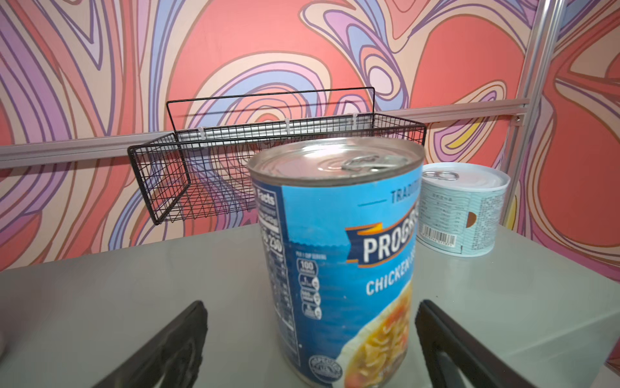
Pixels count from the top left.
**Is the camera more than 30 cm away from the spot at 115,79?
A: Yes
B: No**
A

**how far is the Progresso can seen at 335,235 from the spot at 117,116 in real life
A: 11 cm
B: 23 cm
C: 48 cm
D: 98 cm**
C

**Which of these two is further from the camera: the spot at 328,49, the Progresso can seen at 335,235?
A: the spot at 328,49
B: the Progresso can seen at 335,235**
A

**Check whether the spot at 502,186 lies at a greater depth than the spot at 455,360.
A: No
B: Yes**
B

**The spot at 55,144 is how far from the camera?
A: 34 cm
B: 50 cm**
A

